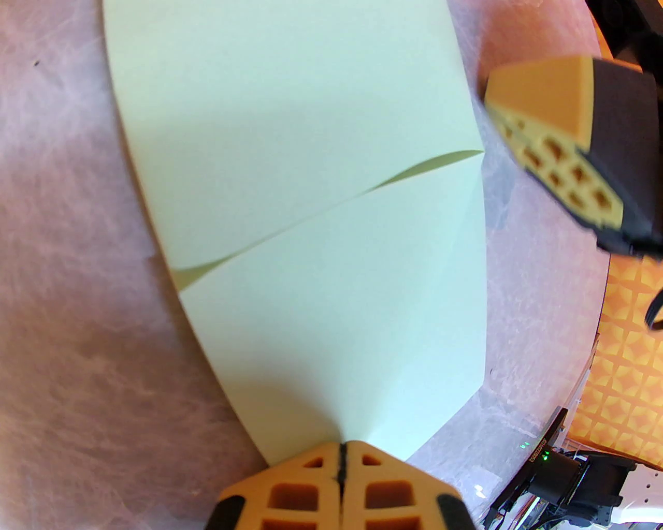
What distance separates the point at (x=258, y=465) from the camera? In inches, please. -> It's about 3.0in away.
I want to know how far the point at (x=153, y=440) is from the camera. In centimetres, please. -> Close to 5.8cm.
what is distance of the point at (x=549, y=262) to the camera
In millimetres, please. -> Depth: 166mm.
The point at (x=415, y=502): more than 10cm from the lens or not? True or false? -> false
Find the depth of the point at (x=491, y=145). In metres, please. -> Looks like 0.104m.
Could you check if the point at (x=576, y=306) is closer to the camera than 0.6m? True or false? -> true
